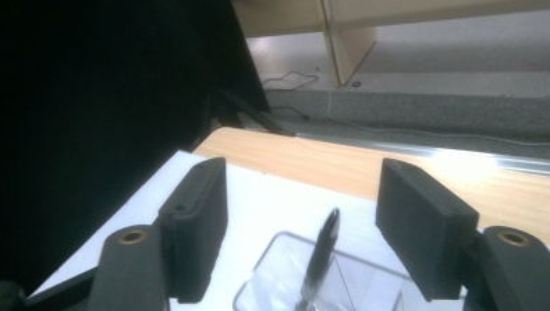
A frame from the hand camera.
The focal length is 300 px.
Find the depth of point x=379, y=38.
~212 cm
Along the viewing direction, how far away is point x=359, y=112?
~164 cm
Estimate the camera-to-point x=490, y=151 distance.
~119 cm
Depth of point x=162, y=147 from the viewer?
~139 cm
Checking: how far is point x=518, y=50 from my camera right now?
~155 cm
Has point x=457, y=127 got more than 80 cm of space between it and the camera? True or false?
true
